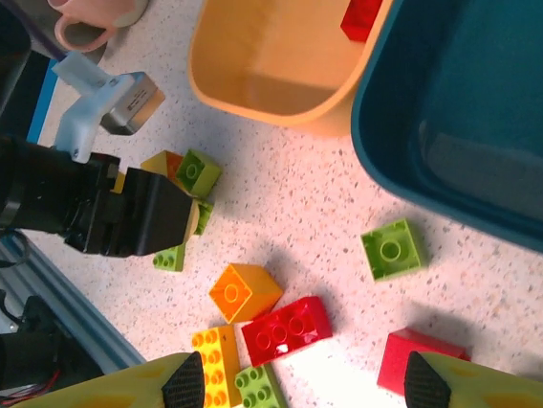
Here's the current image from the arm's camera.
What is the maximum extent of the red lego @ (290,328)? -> 2.6 inches
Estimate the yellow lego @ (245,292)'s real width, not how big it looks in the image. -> 1.8 inches
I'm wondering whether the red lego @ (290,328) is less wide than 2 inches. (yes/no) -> Yes
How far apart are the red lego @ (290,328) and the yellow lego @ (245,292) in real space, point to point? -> 1.6 inches
